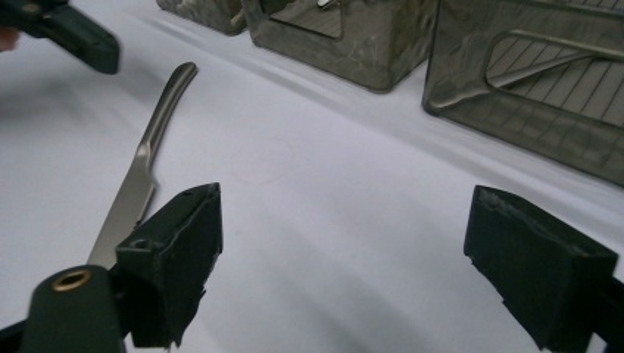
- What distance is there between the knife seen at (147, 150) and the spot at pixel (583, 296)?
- 22.1 centimetres.
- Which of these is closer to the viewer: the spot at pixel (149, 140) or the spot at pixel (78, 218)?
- The spot at pixel (78, 218).
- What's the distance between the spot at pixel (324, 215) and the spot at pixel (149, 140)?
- 13.6 centimetres.
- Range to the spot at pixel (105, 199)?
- 19.1 centimetres.
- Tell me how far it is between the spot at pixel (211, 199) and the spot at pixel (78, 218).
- 14.9 centimetres.
